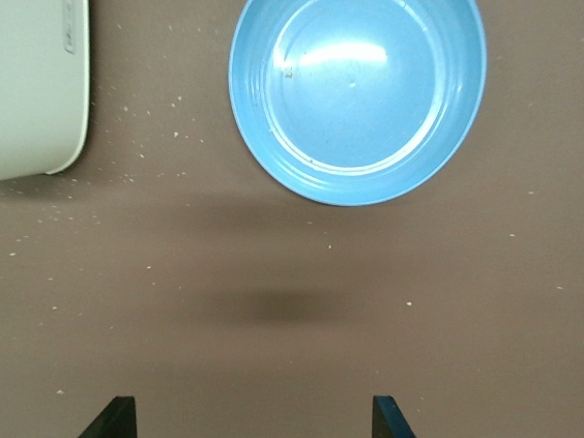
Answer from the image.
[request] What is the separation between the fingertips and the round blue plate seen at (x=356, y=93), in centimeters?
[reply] My estimate: 26.6 cm.
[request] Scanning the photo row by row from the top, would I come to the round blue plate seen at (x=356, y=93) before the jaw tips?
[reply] Yes.
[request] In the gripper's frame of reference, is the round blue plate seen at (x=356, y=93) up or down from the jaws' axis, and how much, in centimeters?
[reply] The gripper should go 17.9 cm up.
